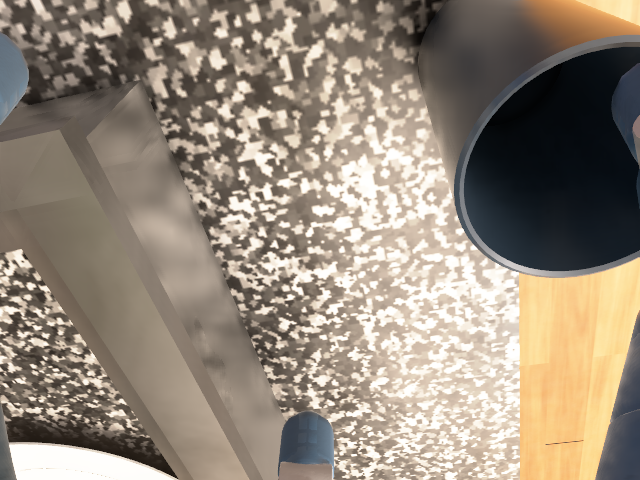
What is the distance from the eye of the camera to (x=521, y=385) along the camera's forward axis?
1692 mm

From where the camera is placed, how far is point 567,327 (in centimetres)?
153.7

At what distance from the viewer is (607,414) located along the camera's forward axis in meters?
1.77

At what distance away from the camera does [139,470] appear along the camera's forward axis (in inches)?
14.74

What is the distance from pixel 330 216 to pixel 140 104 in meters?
0.10

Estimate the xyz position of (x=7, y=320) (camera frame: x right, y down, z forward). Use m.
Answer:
(-0.190, 0.049, 0.314)

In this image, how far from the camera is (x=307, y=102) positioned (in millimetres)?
231

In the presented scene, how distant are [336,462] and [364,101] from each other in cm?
28.2

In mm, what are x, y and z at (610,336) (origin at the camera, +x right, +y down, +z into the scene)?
(872, 290, 1554)

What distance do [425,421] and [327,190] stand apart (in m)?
0.20

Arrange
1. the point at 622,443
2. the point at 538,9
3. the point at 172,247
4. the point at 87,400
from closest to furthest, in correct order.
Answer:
1. the point at 622,443
2. the point at 538,9
3. the point at 172,247
4. the point at 87,400

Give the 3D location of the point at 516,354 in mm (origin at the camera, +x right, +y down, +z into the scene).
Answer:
(122, 71, 320)

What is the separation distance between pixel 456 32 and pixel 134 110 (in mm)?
131

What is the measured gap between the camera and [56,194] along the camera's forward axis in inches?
5.88

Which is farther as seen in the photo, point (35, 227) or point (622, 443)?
point (35, 227)

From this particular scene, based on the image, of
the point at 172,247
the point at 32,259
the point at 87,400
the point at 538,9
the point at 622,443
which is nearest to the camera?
the point at 622,443

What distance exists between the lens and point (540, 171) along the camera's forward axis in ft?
0.62

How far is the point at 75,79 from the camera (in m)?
0.23

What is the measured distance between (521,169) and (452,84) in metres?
0.06

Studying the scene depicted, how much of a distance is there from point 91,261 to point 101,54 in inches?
4.16

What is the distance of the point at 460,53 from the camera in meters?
0.16

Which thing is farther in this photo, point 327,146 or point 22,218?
point 327,146

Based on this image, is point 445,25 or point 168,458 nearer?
point 445,25
